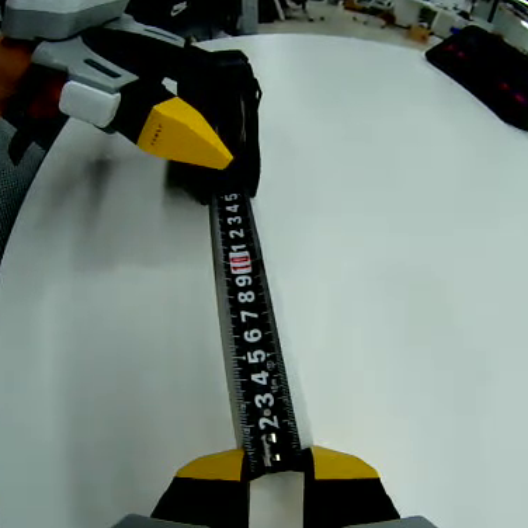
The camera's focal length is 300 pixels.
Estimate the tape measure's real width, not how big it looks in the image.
2.4 centimeters
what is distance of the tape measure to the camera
11.9 centimeters
